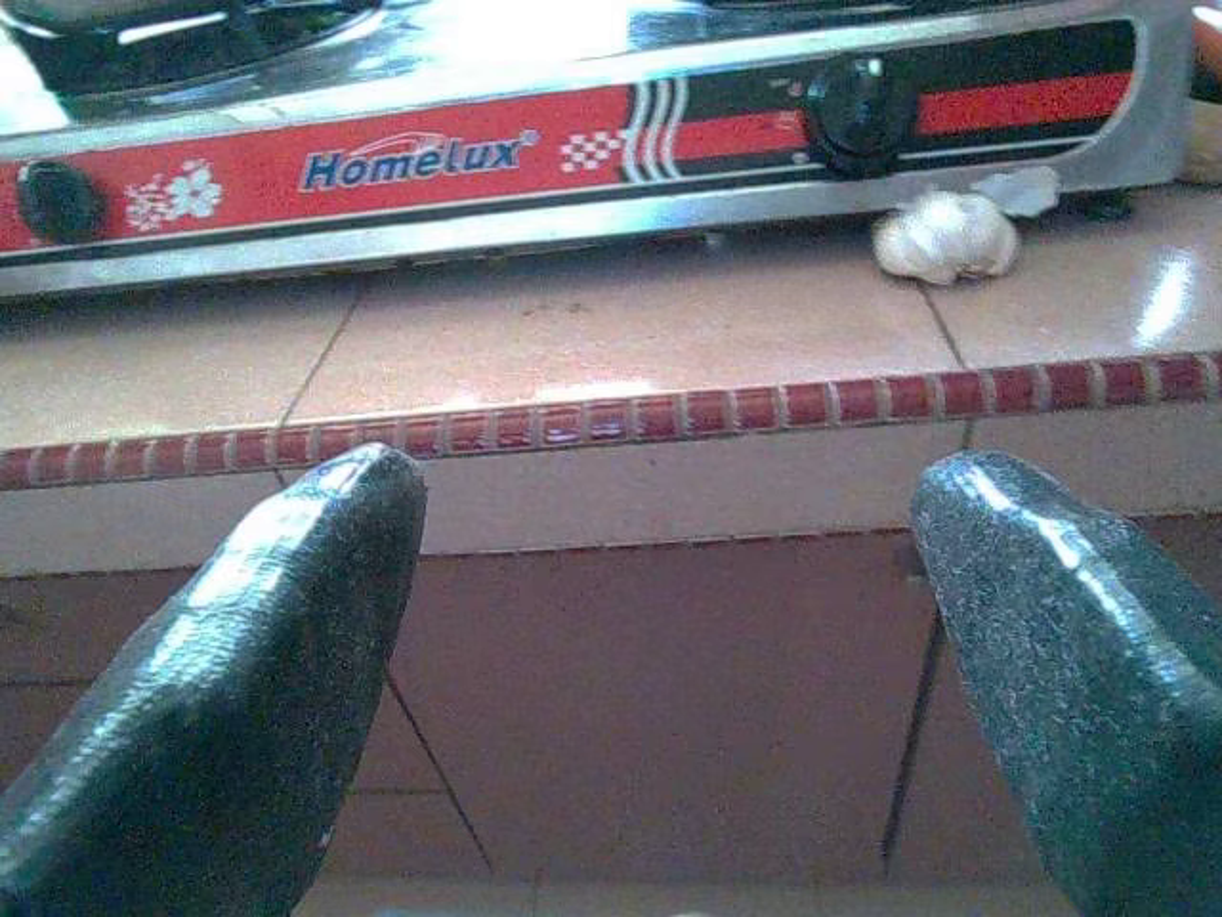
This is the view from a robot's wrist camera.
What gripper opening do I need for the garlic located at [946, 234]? 1.5 inches.
